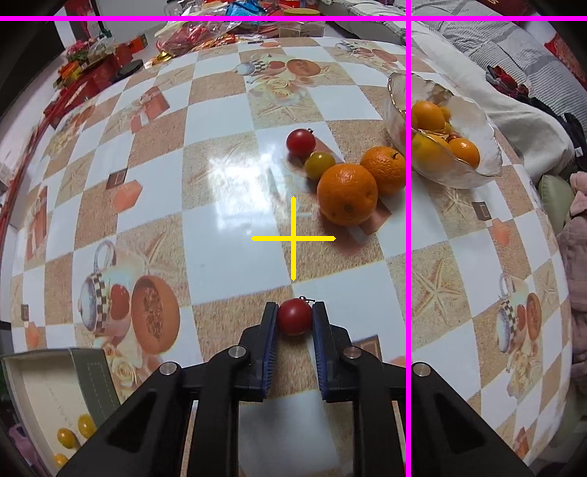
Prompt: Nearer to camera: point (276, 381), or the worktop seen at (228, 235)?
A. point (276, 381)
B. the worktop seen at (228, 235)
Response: A

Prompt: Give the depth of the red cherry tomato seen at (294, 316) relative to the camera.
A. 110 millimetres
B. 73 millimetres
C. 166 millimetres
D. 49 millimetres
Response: A

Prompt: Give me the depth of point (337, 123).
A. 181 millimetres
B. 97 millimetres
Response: A

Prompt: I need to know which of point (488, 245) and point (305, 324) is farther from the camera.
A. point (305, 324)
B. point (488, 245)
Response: B

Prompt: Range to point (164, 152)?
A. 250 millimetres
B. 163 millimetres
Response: B

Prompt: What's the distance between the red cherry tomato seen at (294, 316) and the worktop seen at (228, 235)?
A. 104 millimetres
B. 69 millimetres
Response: B

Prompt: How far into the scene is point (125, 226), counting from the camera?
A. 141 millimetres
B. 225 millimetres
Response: A

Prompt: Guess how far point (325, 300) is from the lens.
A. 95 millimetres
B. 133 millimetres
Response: B

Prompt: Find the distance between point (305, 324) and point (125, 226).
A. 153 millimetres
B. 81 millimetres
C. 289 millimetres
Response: A

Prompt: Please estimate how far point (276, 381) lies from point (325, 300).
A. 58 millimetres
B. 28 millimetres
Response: A

